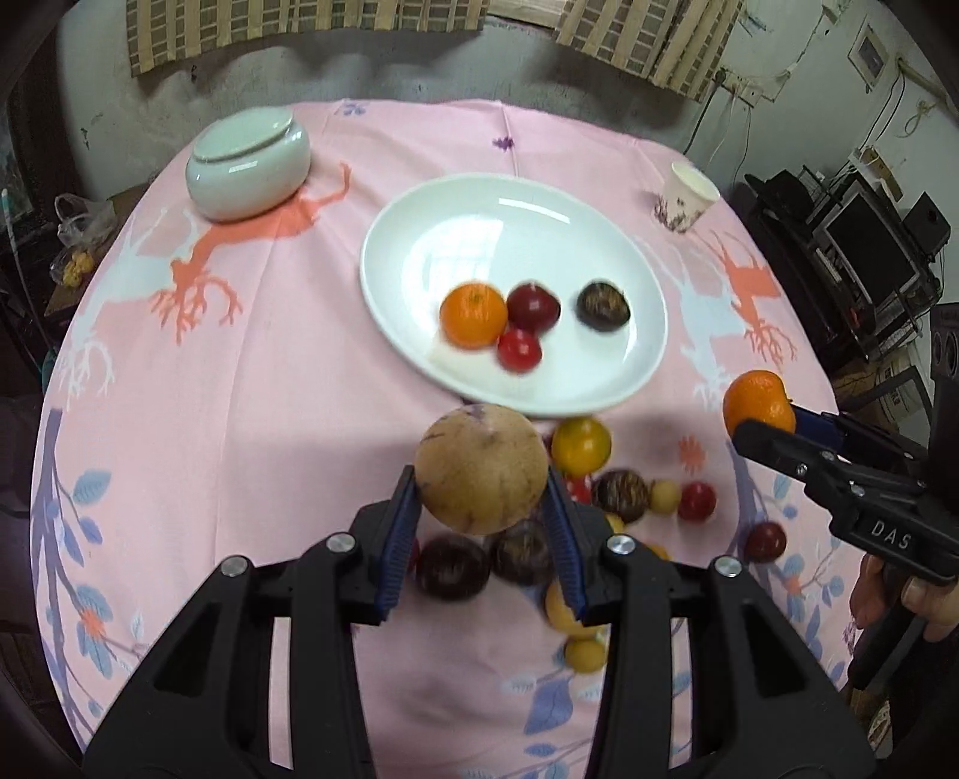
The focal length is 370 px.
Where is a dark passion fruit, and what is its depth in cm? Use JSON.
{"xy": [603, 306], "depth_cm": 27.6}
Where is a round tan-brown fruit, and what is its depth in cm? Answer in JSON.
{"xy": [481, 468], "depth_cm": 10.2}
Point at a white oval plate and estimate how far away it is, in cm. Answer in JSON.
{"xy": [456, 240], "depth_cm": 31.0}
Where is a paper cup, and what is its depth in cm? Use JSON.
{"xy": [687, 198], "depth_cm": 34.5}
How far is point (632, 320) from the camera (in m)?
0.30
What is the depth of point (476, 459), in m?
0.10
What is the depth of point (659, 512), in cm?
22.8
